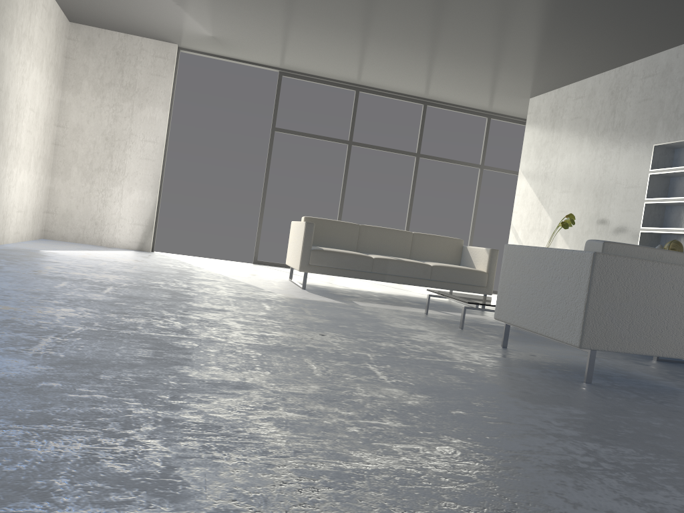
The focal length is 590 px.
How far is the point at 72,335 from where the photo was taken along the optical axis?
2199mm

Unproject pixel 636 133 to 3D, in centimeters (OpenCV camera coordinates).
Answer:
(267, -111, 537)

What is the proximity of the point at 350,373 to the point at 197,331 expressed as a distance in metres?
0.79

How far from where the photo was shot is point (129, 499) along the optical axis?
3.37ft

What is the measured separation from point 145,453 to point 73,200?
251 inches

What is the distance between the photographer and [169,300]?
3432mm

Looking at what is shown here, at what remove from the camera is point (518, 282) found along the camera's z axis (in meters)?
3.20

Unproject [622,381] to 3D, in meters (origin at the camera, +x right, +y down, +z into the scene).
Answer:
(1.35, 0.60, 2.85)

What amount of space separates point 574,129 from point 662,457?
520 centimetres

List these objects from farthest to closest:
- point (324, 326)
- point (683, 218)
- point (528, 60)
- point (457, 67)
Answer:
1. point (457, 67)
2. point (528, 60)
3. point (683, 218)
4. point (324, 326)

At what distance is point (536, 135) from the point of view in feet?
22.9

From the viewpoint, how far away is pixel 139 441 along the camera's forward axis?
4.22ft

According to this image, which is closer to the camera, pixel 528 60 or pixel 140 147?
pixel 528 60

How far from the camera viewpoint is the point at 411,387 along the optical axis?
2139 millimetres

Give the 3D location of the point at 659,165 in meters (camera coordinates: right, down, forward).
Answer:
(2.77, -0.79, 5.16)

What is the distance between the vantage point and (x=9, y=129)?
521 centimetres

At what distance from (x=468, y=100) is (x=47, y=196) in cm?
530

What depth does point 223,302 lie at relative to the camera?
144 inches

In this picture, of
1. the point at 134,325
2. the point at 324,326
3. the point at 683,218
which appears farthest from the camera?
the point at 683,218

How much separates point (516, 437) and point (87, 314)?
1.90m

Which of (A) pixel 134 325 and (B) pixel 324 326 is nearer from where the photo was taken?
(A) pixel 134 325

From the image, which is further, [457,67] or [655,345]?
[457,67]

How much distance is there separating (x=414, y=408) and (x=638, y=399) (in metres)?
1.20
